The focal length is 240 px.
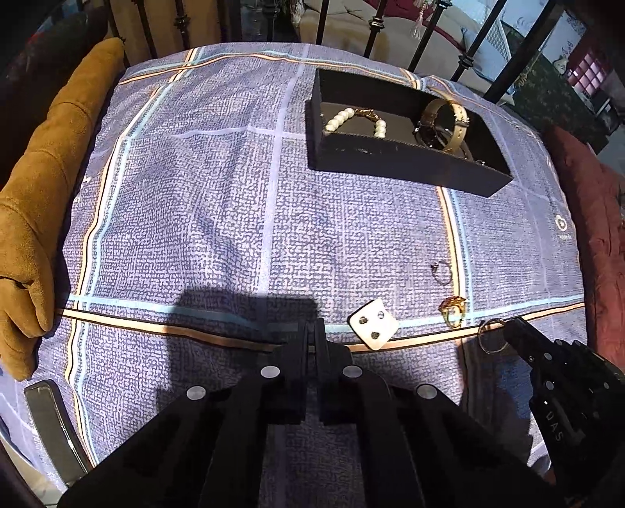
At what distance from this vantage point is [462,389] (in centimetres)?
13.8

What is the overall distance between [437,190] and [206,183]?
0.646 feet

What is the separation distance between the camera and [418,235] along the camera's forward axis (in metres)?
0.174

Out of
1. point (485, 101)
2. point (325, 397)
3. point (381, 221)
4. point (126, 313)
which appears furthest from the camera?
point (485, 101)

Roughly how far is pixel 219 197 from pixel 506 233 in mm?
275

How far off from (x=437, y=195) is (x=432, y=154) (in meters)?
0.048

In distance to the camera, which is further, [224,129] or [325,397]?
[224,129]

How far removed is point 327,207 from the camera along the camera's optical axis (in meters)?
0.169

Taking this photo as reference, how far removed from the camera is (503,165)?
17.6cm

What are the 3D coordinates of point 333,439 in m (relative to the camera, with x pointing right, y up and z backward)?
(0.013, -0.109, -0.118)

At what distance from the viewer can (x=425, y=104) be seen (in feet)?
0.627

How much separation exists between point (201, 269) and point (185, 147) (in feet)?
0.367

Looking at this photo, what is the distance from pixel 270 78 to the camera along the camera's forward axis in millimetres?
205

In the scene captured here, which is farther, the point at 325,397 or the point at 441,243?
the point at 441,243

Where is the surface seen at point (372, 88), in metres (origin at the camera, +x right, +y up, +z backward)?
(0.058, 0.169, -0.181)

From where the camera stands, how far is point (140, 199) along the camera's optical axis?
0.490 feet

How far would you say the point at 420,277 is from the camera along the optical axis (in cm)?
16.4

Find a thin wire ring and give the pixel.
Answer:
[493,336]
